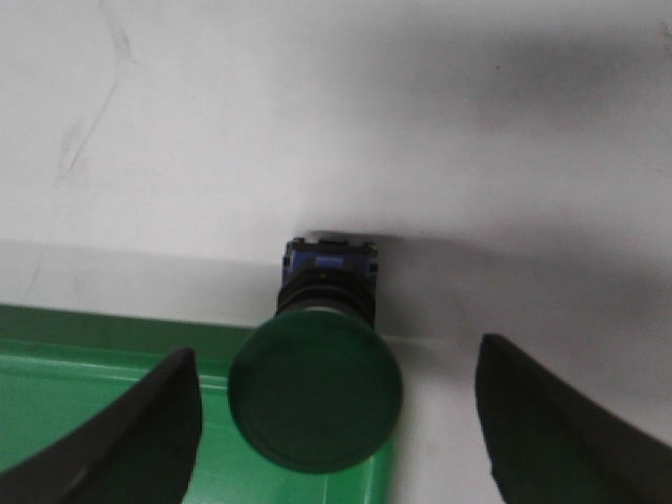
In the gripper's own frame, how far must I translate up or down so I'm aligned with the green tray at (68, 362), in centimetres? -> It's 2.4 cm down.
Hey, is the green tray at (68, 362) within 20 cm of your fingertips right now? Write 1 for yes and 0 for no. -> 1
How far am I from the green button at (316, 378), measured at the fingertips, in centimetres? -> It's 0.8 cm.
